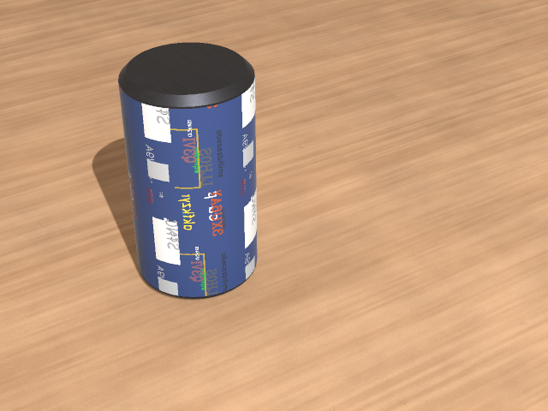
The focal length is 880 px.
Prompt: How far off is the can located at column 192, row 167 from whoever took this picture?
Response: I'd estimate 41.8 centimetres.

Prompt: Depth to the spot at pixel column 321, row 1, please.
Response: I'd estimate 81.9 centimetres.

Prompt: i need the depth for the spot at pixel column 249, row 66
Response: I'd say 43.0 centimetres.

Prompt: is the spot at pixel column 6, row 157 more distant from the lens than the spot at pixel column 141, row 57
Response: Yes

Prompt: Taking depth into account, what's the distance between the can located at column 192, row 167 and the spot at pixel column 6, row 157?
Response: That's roughly 22.2 centimetres.

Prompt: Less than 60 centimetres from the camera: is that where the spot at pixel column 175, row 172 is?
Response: Yes

